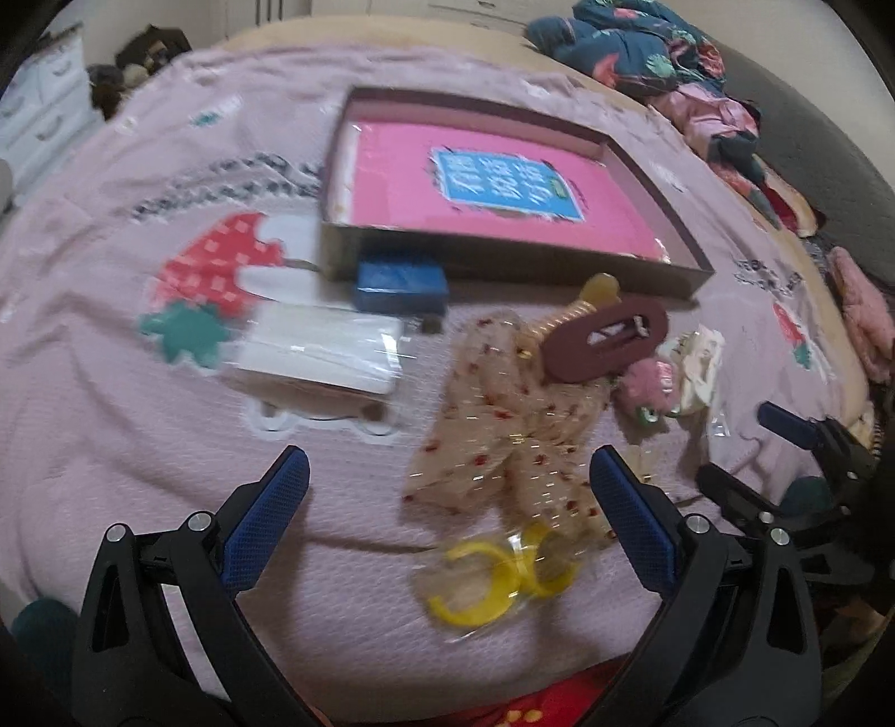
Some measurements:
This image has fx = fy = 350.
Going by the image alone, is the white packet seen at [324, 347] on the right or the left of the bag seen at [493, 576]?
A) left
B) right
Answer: A) left
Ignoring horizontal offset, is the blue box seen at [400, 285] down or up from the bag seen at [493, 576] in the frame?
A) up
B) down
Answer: A) up
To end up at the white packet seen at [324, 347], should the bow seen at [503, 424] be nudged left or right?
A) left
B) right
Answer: A) left
